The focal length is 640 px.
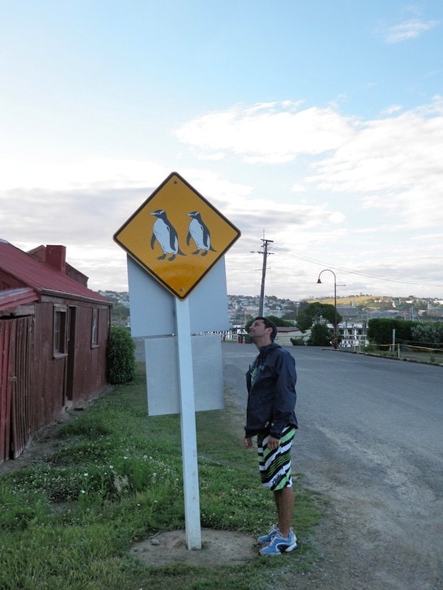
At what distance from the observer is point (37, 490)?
6.45 meters

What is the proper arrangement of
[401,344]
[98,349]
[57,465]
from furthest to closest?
[401,344] > [98,349] > [57,465]

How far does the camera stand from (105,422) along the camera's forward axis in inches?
402

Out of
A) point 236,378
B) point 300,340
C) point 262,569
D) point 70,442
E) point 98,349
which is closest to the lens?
point 262,569

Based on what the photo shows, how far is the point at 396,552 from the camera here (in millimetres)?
4992

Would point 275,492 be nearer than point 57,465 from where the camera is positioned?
Yes

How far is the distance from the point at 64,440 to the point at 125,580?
5817mm

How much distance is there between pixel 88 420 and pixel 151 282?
611cm

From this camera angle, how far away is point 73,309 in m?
14.3

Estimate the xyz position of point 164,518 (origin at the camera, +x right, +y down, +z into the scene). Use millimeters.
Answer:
(-474, 1874, 5371)

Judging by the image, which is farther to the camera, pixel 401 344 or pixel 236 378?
pixel 401 344

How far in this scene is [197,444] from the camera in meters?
9.39

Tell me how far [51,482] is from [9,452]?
2.25 metres

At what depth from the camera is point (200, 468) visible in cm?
738

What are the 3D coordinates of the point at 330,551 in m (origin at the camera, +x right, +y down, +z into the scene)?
(0.83, 1.96, 4.90)

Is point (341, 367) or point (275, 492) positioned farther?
point (341, 367)

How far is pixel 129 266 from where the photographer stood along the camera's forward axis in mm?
4930

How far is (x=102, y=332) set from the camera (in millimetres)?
18828

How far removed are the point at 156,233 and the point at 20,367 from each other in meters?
5.32

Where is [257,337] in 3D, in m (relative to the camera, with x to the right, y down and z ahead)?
(0.28, 0.32, 4.89)

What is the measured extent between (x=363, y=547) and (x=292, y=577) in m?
1.03

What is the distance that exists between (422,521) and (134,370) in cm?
1494

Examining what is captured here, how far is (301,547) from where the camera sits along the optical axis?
4875 millimetres
